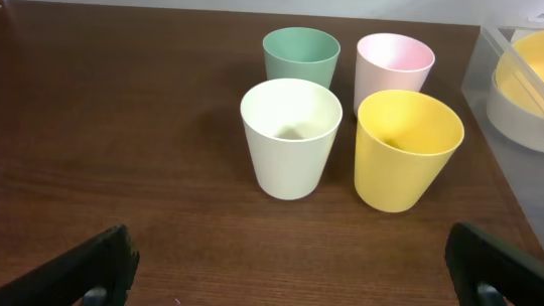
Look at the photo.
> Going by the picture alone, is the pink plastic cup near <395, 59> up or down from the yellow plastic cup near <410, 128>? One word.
up
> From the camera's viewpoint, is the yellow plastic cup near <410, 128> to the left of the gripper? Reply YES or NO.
NO
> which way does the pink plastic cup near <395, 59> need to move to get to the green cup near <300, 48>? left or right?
left
